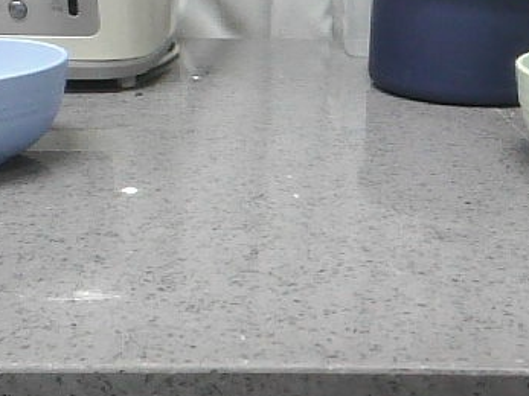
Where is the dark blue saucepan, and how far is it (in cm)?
(456, 26), 52.5 cm
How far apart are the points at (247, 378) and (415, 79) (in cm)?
36.7
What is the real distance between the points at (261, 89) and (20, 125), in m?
0.529
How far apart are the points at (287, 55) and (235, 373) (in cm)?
64.3
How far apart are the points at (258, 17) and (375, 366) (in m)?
0.693
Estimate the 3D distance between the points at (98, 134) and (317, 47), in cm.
33.4
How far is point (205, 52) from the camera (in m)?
0.908
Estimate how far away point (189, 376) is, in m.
0.245
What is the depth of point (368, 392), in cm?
24.7
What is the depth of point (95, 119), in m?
0.585
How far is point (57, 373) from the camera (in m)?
0.245
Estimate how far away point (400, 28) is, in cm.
55.0
